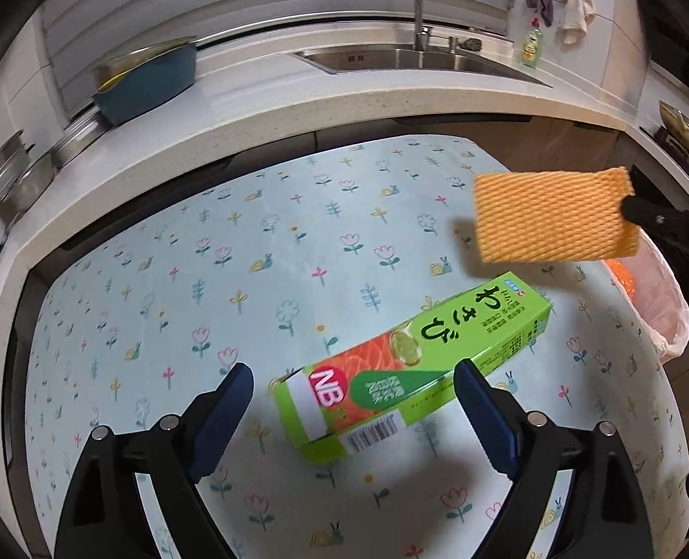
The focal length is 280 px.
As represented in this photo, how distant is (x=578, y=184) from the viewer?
0.134 meters

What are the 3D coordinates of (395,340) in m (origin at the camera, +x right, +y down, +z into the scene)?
(0.028, 0.033, 0.149)

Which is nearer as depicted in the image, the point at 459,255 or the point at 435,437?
the point at 435,437

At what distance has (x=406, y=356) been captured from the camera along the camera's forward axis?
0.141m

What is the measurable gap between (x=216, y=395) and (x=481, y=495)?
147mm

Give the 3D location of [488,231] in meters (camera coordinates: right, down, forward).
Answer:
(0.097, -0.033, 0.169)

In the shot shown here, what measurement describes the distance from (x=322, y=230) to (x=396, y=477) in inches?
7.54

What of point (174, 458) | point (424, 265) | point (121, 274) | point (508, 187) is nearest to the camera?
point (174, 458)

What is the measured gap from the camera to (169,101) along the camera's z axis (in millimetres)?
412

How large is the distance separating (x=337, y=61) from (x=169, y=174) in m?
0.629

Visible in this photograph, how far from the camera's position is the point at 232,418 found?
90mm

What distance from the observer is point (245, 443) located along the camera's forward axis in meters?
0.138

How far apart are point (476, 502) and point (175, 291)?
26.8 cm

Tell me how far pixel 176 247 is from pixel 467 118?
0.425 meters

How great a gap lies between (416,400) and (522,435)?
2.75 inches

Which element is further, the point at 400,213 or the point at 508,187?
the point at 400,213

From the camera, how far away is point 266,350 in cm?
17.3

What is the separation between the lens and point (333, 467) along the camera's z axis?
128 millimetres

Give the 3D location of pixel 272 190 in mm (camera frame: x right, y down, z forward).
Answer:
(-76, -94, 276)

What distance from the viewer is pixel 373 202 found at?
0.250 meters

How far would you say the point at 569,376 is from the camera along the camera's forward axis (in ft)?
0.454

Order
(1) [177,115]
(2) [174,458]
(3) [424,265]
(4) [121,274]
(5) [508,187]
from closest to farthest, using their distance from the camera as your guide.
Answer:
(2) [174,458] < (5) [508,187] < (3) [424,265] < (4) [121,274] < (1) [177,115]

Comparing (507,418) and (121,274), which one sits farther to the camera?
(121,274)
